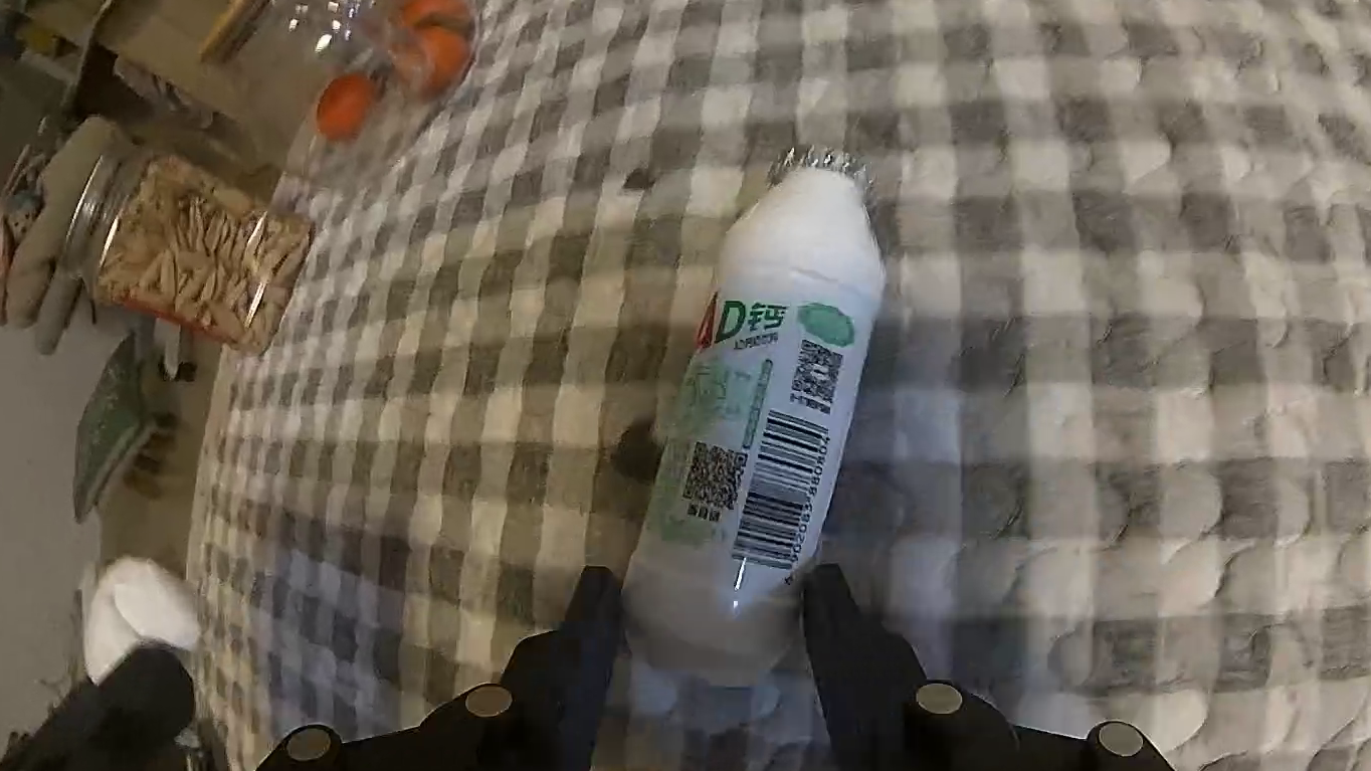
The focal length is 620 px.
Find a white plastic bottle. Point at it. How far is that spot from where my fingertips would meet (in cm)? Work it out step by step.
Where the fingertips would meet: at (718, 598), depth ~ 12.9 cm
White plastic bottle: at (762, 412), depth ~ 11.2 cm
Forward = object depth - fingertip depth = 11.2 - 12.9 = -1.7 cm
Right of the fingertips ~ 0.8 cm
Down from the fingertips ~ -3.9 cm
Total distance = sqrt(forward**2 + right**2 + down**2) = sqrt((-1.7)**2 + 0.8**2 + (-3.9)**2) = 4.3 cm
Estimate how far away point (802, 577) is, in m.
0.116
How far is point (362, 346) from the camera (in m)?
0.227
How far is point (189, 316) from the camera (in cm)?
23.8
